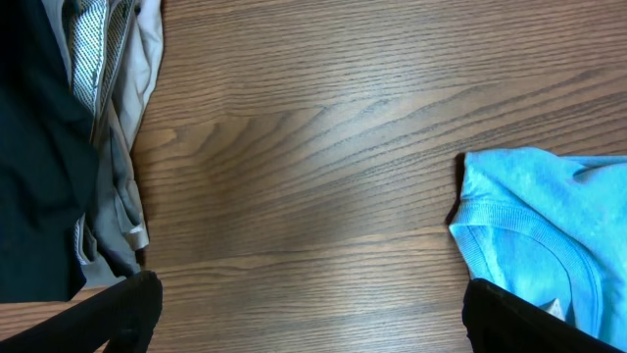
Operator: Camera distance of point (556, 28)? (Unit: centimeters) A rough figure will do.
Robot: 27 centimeters
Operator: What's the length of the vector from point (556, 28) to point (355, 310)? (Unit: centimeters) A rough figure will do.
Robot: 30 centimeters
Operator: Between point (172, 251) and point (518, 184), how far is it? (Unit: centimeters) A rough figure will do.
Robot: 30 centimeters
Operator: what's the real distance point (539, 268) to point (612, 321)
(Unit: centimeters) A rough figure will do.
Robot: 7 centimeters
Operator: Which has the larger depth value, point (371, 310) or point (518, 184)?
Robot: point (371, 310)
